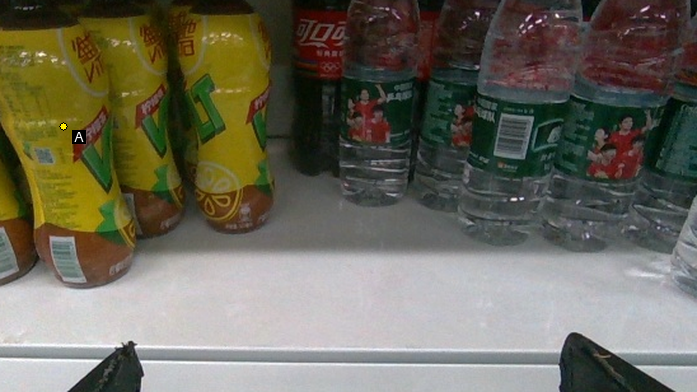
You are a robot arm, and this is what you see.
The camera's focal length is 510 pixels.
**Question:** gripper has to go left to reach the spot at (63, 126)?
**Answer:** Yes.

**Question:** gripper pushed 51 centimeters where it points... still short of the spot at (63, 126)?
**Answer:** No.

